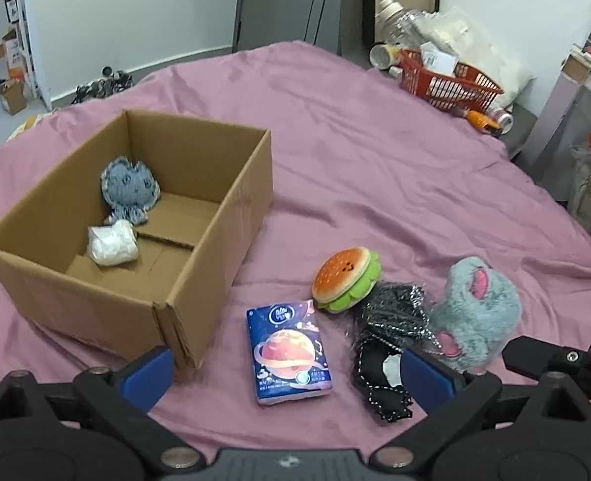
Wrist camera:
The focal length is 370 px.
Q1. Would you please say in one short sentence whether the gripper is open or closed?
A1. The gripper is open.

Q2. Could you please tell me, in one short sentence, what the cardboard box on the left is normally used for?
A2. It is normally used for storing or carrying things.

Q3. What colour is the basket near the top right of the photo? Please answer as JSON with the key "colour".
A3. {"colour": "red"}

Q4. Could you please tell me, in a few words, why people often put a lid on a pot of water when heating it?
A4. To make it boil faster

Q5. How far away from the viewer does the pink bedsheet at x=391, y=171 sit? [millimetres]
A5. 440

